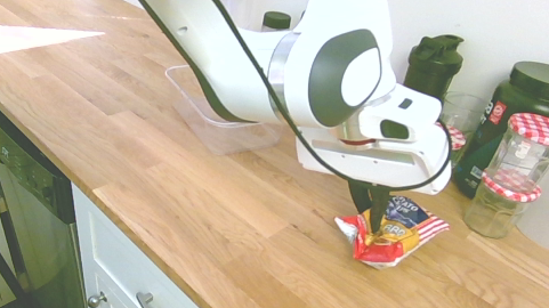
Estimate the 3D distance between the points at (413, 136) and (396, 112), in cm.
3.2
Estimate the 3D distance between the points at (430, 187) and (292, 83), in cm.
22.3
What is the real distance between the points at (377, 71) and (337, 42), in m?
0.061
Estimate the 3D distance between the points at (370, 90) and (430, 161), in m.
0.119
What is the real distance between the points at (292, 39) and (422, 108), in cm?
17.3
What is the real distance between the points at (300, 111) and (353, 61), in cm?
6.3
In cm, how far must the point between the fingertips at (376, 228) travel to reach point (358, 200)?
5.8
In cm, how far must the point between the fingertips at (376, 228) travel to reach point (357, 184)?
8.5
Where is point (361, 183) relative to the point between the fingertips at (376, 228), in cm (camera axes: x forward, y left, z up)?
-4.7, 3.6, 6.4
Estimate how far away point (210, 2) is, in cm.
43.0
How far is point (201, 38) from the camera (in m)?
0.434
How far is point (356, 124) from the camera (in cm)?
50.5
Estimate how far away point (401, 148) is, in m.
0.511
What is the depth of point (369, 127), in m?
0.499
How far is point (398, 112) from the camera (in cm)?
48.6
